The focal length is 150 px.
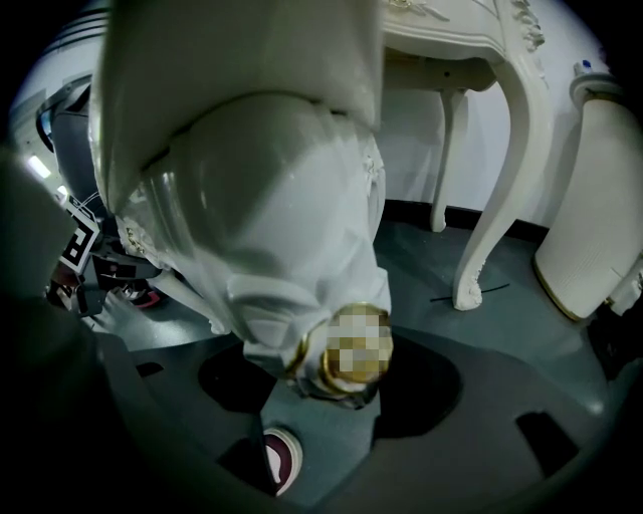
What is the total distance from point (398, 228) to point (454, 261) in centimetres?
25.7

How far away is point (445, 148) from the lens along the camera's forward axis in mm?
370

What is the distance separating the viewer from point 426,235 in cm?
55.3

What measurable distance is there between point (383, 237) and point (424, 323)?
1.136 ft

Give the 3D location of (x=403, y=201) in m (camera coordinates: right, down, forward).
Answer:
(0.324, -0.213, 0.565)

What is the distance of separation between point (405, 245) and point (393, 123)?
1.435 feet

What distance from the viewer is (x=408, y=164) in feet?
1.537

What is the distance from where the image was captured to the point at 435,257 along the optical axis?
48.3 cm

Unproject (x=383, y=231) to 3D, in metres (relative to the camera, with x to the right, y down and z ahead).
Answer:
(0.243, -0.090, 0.599)

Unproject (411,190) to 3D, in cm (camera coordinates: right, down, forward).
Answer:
(34.6, -25.1, 53.1)

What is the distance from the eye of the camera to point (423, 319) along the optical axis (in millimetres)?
349

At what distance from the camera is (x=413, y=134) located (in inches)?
15.36

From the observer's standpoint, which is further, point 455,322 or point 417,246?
point 417,246

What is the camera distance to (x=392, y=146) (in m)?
0.444

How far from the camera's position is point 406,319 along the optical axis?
358 mm

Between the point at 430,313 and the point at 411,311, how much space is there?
57 mm

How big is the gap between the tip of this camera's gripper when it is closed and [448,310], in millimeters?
448

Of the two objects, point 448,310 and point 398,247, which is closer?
point 448,310

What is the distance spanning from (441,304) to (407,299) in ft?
0.348

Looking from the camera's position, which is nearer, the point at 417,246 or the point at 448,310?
the point at 448,310

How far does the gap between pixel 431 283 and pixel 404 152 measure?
0.461m

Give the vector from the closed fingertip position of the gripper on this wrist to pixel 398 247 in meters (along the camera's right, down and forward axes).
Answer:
(0.284, -0.074, 0.430)

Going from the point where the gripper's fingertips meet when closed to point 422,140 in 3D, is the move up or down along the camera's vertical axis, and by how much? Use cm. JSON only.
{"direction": "up", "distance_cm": 43.9}

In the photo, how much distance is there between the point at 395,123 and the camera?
389mm
